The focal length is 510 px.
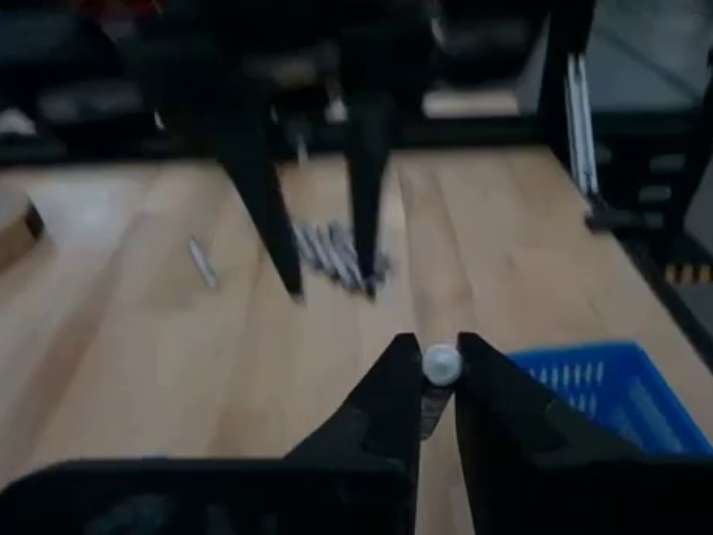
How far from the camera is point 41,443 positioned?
12.81 inches

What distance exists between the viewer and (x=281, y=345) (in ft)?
1.241

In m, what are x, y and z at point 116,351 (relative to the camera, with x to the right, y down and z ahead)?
(-0.176, 0.062, 0.385)

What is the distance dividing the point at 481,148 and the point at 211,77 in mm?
521

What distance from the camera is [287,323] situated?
398mm

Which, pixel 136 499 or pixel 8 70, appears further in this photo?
pixel 8 70

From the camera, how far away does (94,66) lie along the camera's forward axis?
16.5 cm

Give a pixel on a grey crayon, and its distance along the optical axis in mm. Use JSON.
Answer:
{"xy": [440, 364], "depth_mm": 92}

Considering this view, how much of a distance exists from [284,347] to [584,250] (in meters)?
0.281

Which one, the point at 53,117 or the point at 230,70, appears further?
the point at 53,117

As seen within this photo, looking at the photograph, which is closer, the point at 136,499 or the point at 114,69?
the point at 136,499

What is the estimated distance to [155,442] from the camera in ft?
1.050

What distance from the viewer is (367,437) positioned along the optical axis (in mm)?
63

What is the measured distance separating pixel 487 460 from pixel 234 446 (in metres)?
0.269

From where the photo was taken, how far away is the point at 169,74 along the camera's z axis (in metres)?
0.152

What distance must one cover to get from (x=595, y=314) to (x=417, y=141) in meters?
0.328

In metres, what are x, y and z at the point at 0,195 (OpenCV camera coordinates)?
(-0.343, -0.069, 0.512)

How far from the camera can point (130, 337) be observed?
39.6cm
